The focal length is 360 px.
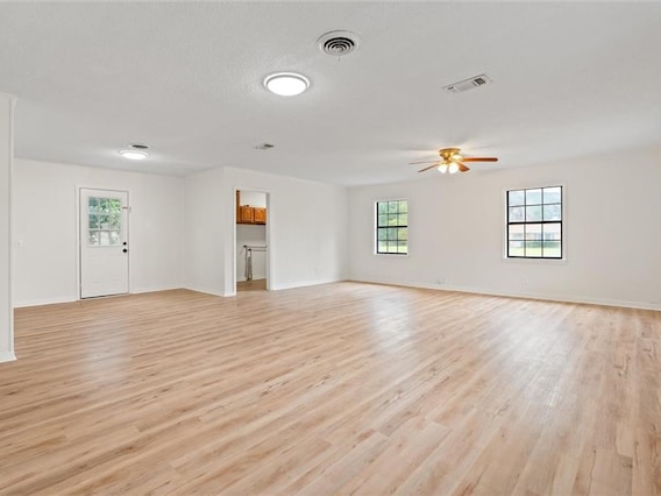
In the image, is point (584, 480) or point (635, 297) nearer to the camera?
point (584, 480)

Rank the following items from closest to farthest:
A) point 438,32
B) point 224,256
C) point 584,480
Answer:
point 584,480
point 438,32
point 224,256

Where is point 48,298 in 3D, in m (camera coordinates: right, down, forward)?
(-4.93, 0.88, 6.07)

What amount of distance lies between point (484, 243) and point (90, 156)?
7336mm

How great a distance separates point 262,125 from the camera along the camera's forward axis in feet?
14.0

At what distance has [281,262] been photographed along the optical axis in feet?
25.8

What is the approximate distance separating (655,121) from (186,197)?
780 cm

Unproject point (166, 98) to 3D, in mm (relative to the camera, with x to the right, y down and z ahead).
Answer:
(-1580, -1443, 3405)

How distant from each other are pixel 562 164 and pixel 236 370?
6.38m

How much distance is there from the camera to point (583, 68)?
2.95 m

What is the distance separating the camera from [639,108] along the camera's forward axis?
392cm

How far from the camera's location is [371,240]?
918 centimetres

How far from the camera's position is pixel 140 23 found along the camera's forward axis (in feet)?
7.27

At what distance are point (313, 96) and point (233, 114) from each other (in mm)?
1036

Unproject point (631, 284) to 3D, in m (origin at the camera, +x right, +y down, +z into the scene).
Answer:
(4.69, 0.57, 5.84)

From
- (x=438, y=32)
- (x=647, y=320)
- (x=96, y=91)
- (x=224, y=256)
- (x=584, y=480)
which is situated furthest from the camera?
(x=224, y=256)

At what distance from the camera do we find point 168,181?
7640 millimetres

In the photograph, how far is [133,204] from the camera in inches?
281

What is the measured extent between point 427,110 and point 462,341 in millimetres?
2479

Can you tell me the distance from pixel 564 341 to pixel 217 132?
4.70m

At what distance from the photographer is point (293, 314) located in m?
5.23

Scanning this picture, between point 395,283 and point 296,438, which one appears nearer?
point 296,438

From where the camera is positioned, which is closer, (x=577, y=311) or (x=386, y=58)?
(x=386, y=58)
